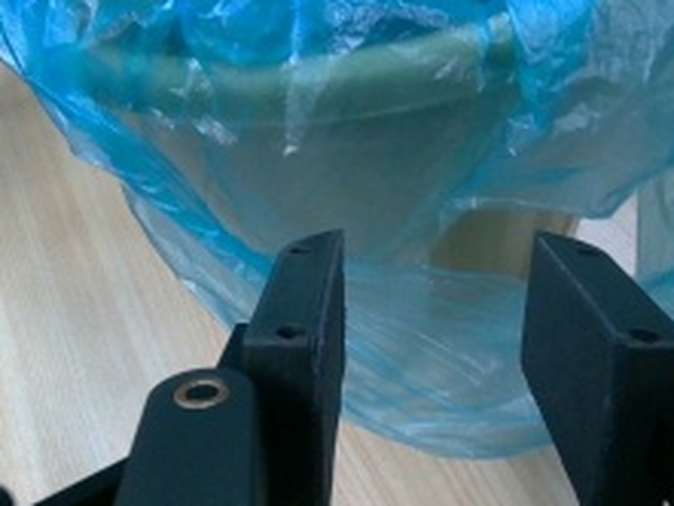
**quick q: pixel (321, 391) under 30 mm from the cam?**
No.

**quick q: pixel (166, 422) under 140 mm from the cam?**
Yes.

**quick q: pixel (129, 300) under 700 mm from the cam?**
Yes.

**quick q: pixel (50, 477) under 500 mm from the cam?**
Yes.

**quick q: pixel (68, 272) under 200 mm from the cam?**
No.

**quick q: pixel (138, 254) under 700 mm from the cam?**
Yes.

